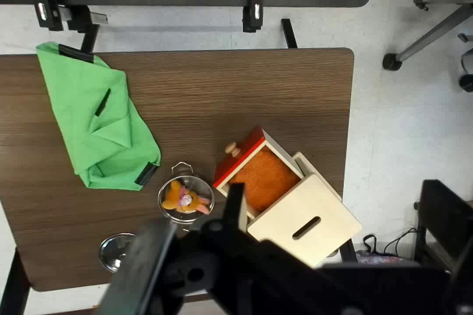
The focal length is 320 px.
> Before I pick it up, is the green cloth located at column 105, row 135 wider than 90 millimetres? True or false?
True.
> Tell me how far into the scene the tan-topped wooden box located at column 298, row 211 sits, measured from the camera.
About 52.6 centimetres from the camera.
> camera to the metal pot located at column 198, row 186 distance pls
Somewhere near 58.6 centimetres.
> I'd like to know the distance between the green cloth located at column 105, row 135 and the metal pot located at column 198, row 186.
Looks like 17.3 centimetres.
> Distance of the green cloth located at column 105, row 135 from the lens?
51.8 centimetres from the camera.
